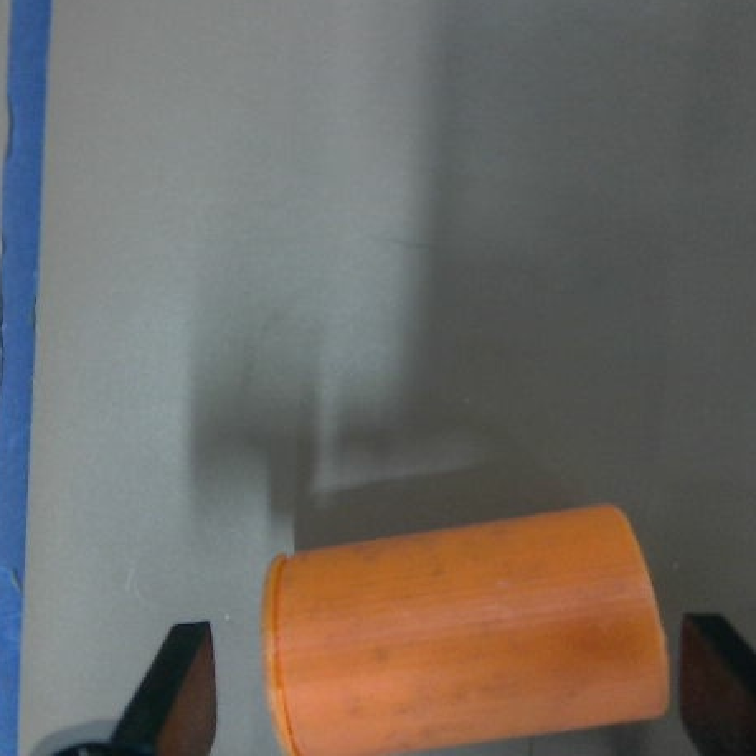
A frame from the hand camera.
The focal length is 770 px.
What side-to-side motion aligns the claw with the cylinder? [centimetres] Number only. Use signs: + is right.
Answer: +0.5
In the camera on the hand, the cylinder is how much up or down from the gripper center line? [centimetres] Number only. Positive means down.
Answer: -0.3
